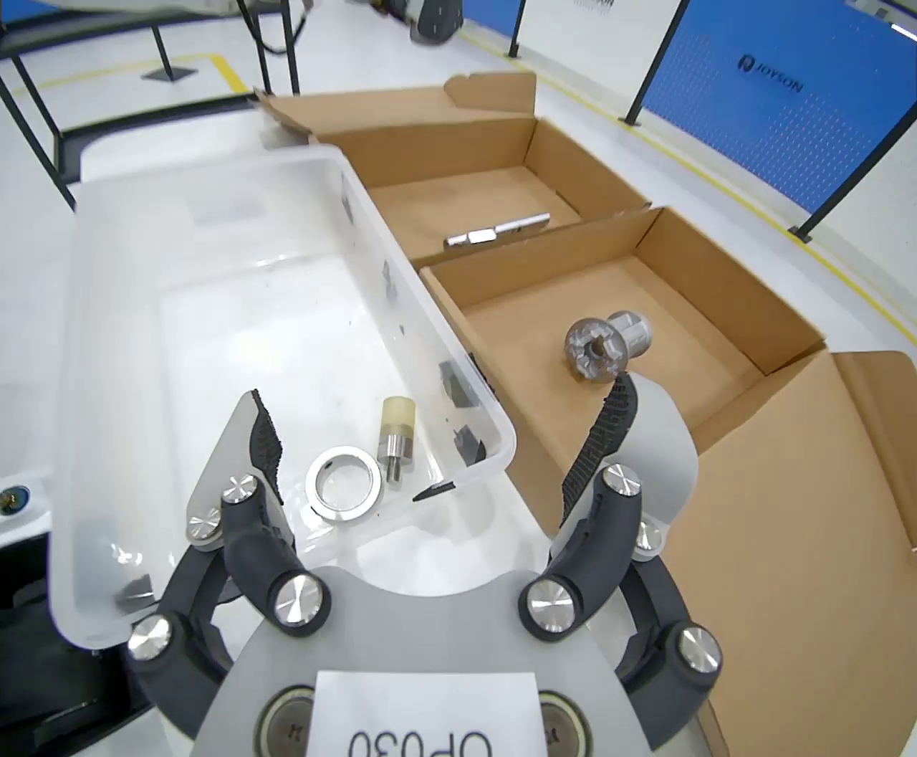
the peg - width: 2.4 centimetres.
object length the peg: 6.2 centimetres.
